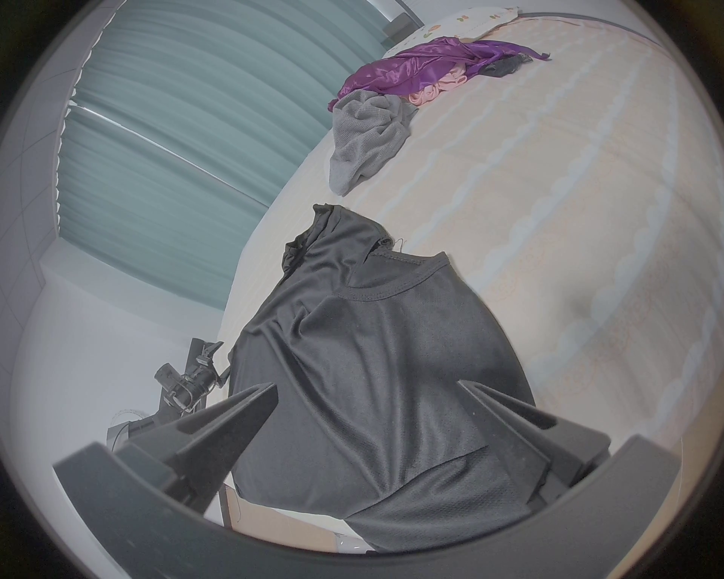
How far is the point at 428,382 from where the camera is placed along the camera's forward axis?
131mm

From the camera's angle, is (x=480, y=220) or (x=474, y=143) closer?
(x=480, y=220)

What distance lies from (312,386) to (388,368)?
0.11 meters

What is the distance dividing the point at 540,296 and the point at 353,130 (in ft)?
1.16

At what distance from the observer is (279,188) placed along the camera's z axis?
1.39 metres

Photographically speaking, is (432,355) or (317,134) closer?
(432,355)

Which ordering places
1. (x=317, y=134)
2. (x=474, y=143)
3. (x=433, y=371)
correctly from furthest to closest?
(x=317, y=134) → (x=474, y=143) → (x=433, y=371)

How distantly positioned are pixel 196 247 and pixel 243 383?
1.91m

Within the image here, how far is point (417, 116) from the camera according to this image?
0.29 m

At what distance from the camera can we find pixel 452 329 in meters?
0.13

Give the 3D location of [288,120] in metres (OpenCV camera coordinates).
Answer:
(-0.503, -1.162, 1.036)

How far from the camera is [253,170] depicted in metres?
1.23

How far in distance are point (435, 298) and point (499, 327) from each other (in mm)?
54

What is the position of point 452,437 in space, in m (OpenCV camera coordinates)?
(0.059, 0.095, 0.101)

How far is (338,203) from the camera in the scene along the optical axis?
355mm

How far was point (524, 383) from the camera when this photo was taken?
0.287 feet

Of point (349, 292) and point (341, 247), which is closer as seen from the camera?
point (349, 292)

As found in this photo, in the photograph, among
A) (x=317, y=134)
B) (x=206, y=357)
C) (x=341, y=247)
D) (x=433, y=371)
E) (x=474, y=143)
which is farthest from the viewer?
(x=317, y=134)

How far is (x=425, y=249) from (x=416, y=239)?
18mm

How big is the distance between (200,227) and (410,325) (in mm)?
2062

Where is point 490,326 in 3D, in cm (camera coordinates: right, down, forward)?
(8.7, 2.5, 11.6)

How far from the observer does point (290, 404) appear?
0.23m

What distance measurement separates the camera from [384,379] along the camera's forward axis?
15.7 centimetres
